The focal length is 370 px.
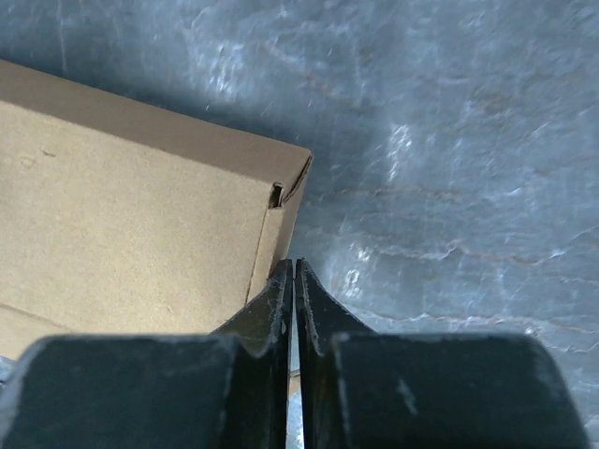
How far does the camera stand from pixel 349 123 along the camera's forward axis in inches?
6.40

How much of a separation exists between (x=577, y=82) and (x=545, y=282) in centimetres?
9.1

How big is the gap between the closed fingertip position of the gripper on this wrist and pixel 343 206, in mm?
46

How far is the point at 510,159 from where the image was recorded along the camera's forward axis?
0.16 metres

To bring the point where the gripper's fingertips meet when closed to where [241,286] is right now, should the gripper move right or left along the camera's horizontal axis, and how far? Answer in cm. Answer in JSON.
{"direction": "left", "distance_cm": 1.8}

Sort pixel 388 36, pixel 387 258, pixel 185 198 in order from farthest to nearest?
pixel 387 258, pixel 388 36, pixel 185 198

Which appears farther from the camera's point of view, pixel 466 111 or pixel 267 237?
pixel 466 111

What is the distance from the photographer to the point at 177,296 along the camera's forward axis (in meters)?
0.14

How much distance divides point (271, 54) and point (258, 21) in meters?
0.01

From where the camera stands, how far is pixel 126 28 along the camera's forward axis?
16.1 cm

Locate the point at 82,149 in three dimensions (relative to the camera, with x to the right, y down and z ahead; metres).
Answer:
(-0.072, -0.025, 0.121)

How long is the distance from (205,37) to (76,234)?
0.10m

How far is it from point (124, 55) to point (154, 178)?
8.3cm

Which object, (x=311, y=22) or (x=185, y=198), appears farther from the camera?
(x=311, y=22)

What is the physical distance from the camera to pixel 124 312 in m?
0.15

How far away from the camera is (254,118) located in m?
0.17

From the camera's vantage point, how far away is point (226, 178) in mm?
117

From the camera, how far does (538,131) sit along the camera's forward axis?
0.501ft

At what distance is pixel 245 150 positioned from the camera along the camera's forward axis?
0.14 metres

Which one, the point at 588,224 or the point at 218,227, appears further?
the point at 588,224

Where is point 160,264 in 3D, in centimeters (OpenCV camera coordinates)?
(-5.1, 1.5, 13.5)

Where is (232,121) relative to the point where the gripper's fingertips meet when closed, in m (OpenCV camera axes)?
(-0.028, -0.066, 0.020)

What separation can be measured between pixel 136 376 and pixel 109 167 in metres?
0.11

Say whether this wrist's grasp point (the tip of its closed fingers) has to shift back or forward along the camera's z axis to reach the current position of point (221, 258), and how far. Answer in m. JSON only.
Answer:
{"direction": "back", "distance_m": 0.020}

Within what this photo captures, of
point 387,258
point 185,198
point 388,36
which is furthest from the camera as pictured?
point 387,258

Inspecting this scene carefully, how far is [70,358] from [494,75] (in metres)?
0.17

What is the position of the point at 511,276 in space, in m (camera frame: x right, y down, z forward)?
(0.105, 0.025, 0.178)
